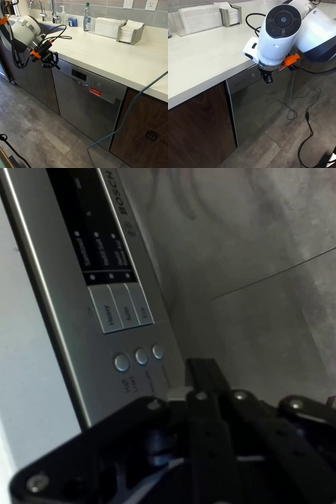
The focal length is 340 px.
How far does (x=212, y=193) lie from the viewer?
978 millimetres

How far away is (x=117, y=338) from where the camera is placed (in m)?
0.200

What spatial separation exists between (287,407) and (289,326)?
2.785ft

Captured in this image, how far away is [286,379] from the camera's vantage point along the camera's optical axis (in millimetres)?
941

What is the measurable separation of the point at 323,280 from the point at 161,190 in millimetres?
530

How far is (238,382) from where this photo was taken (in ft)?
3.277

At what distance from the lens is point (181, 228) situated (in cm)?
102.5

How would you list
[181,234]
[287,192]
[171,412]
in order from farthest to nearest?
[181,234] > [287,192] > [171,412]

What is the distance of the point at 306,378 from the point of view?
91.7cm

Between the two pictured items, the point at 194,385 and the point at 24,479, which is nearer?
the point at 24,479

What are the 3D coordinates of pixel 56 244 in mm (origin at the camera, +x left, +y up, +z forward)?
(62, 51, 187)

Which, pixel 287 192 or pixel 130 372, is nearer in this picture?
pixel 130 372

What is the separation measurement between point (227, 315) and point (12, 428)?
2.932 ft

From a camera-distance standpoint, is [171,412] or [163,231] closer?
[171,412]

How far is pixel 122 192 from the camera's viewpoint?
0.247 m

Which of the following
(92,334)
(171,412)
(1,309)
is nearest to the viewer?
(171,412)

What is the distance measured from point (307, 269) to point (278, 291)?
8.7 cm

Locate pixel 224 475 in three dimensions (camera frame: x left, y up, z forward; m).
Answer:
(-0.013, -0.032, 0.081)

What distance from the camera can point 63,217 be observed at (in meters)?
0.197

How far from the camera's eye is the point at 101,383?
0.599 ft

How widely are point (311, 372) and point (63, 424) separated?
86.1cm

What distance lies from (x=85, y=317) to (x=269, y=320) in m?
0.824

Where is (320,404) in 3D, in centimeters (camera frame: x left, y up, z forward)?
(-5.4, -2.4, 12.6)
